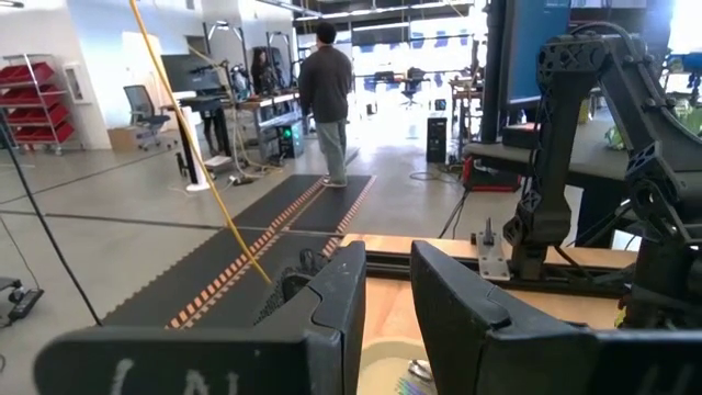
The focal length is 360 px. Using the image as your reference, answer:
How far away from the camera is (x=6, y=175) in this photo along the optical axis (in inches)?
184.39

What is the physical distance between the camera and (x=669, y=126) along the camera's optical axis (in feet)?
1.21

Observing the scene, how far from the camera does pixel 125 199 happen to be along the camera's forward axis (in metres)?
3.76

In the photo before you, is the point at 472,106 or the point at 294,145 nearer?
the point at 472,106

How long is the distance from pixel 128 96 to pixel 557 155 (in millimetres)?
6545

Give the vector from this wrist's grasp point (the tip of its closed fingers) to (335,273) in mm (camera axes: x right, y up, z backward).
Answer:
(-14, 2, 27)

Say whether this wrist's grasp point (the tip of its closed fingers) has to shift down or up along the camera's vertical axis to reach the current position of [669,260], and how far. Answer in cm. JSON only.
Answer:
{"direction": "down", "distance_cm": 3.9}

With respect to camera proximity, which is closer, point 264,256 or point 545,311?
point 545,311

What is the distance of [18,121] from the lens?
18.174ft

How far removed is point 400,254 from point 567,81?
42.6cm

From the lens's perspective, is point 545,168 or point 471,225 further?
point 471,225

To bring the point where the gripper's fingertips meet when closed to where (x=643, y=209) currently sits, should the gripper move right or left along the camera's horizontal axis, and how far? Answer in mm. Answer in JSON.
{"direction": "right", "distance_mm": 281}

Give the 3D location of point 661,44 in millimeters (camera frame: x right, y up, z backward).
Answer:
(972, 494, -1109)

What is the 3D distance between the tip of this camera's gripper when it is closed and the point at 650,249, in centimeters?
38.2

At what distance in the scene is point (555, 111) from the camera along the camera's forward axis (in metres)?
0.51

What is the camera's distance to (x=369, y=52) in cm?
516.9

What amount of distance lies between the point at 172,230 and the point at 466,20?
460.0 cm

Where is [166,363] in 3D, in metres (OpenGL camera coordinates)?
(-0.019, -0.016, -0.035)

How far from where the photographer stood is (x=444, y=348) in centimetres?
7.5

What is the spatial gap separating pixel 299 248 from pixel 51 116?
5526mm

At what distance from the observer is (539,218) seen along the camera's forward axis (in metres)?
0.58

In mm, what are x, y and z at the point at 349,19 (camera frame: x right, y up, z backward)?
(-68, 2689, -5229)

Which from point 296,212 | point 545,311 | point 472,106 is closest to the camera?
point 545,311

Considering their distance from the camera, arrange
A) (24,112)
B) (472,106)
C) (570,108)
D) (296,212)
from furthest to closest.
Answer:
1. (24,112)
2. (472,106)
3. (296,212)
4. (570,108)

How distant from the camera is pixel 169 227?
3.03 metres

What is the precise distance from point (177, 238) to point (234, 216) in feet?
1.70

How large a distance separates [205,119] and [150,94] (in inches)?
74.98
